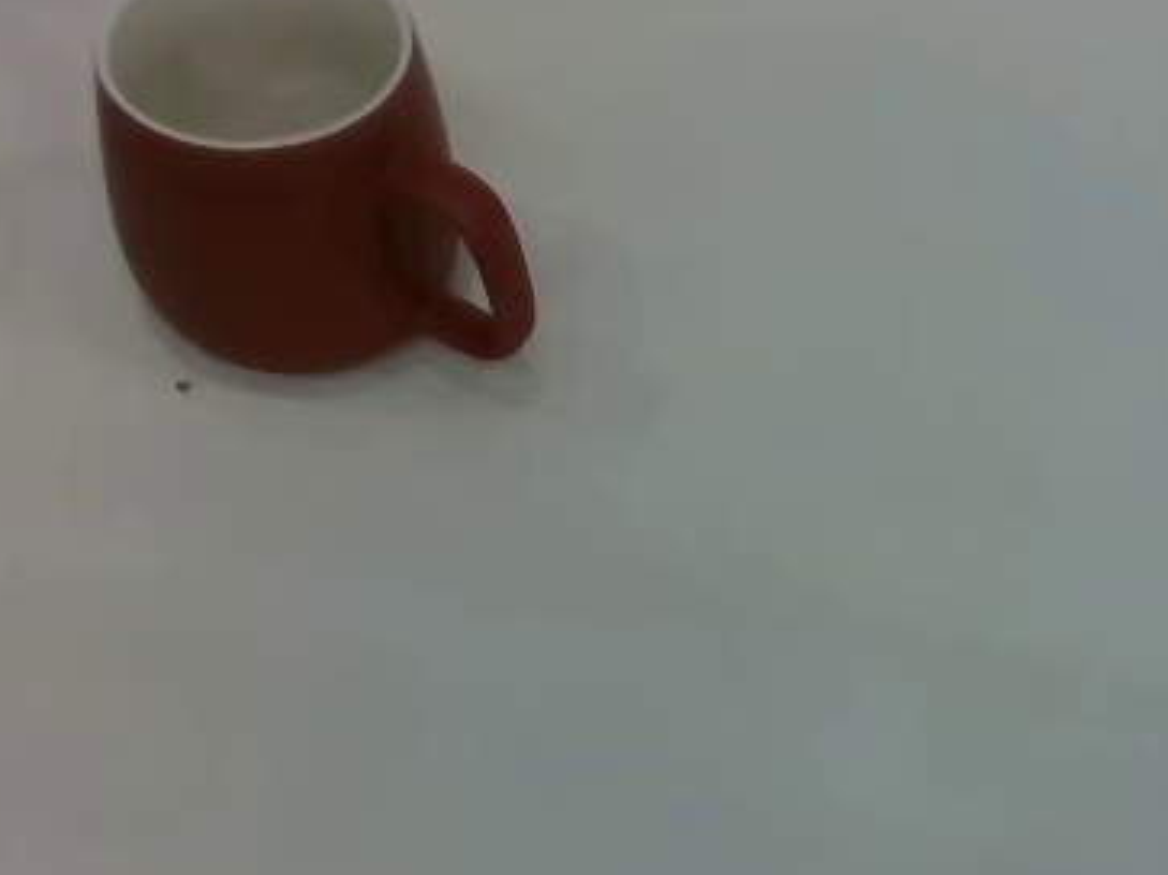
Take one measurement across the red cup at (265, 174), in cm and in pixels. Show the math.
Real span: about 9.3 cm
Endpoints: (110, 206), (447, 138)
Apparent span = sqrt((447 - 110)^2 + (206 - 138)^2) = 344 px
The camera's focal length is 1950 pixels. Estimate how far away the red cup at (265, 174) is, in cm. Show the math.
Depth = focal length * real span / apparent span = 1950 * 9.3 / 344 = 52.7 cm
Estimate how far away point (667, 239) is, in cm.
62.3
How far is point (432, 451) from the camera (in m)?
0.574
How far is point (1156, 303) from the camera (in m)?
0.627
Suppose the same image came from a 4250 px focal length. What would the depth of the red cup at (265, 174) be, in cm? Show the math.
Depth = focal length * real span / apparent span = 4250 * 9.3 / 344 = 114.9 cm
